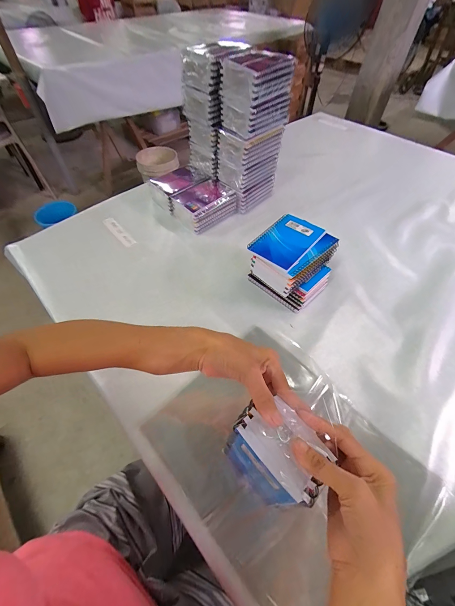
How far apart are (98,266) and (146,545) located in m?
0.53

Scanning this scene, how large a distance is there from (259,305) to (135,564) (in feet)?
1.50

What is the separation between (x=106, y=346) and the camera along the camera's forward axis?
30.2 centimetres

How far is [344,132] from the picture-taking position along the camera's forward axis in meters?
1.03

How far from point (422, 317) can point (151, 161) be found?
2.22 meters

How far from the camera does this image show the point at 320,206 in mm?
702

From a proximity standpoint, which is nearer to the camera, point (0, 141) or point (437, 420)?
point (437, 420)

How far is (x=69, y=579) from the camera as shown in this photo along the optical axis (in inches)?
12.28

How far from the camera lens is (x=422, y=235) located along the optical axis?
2.223 ft

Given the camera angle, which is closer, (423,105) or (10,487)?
(10,487)

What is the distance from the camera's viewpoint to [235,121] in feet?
1.87

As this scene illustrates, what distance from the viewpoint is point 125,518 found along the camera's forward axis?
1.411ft

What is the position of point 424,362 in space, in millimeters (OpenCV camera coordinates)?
(334, 101, 445)

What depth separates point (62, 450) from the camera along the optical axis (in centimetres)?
112.0

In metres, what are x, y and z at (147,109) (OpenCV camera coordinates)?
(-0.627, -1.508, 2.047)

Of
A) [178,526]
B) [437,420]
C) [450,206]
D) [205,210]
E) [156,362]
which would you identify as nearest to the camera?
[156,362]

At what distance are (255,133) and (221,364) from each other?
1.718 feet

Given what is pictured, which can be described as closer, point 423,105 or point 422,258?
point 422,258

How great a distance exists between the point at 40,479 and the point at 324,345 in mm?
1258

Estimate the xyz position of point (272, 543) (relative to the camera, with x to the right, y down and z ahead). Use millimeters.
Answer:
(53, 285, 312)

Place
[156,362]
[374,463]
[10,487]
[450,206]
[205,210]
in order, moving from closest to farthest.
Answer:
[374,463], [156,362], [205,210], [450,206], [10,487]

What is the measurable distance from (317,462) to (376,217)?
0.69 meters

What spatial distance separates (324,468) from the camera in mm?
231
